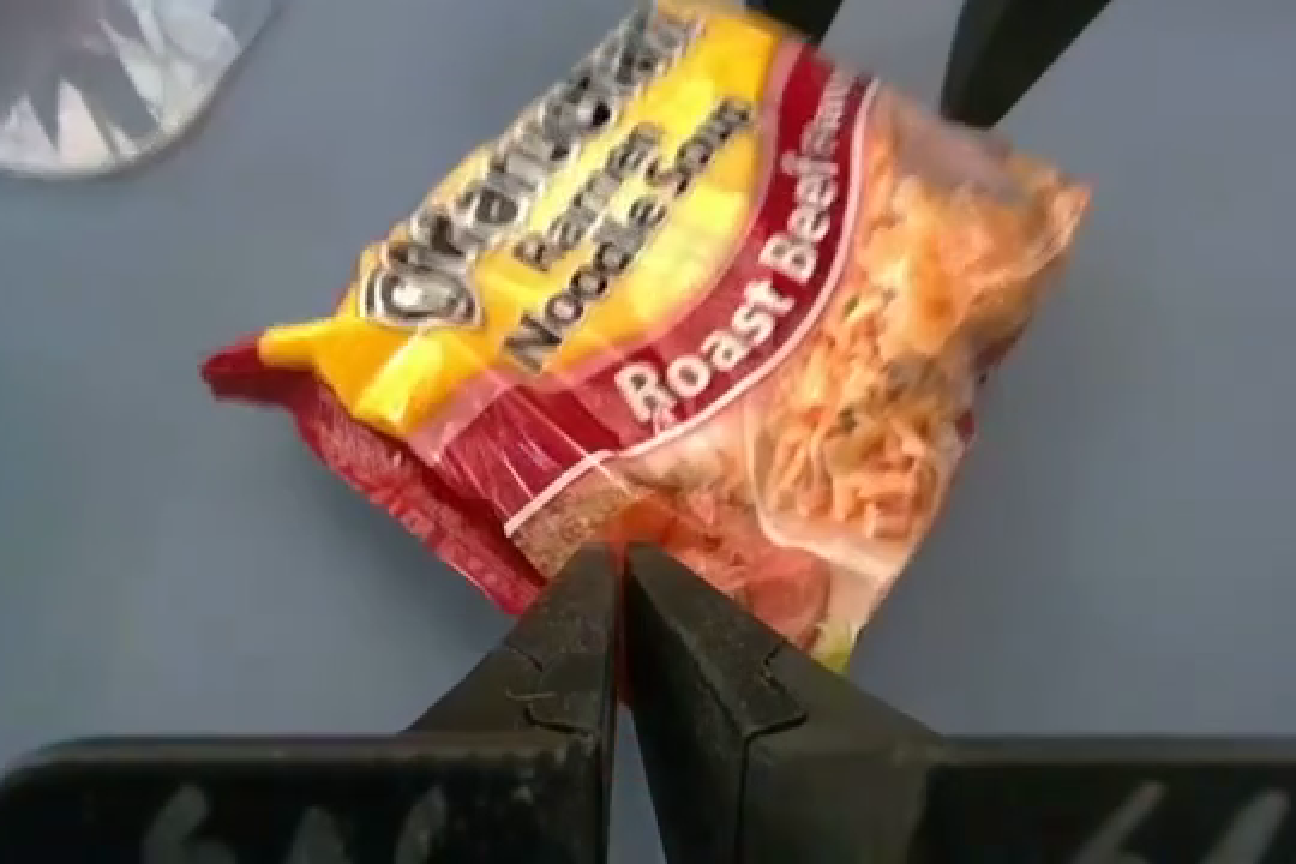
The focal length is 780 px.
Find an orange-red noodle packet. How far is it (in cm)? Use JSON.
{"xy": [663, 339], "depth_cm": 11.6}
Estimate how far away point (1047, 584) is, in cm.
13.8
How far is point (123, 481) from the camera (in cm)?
14.4
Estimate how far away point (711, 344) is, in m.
0.115
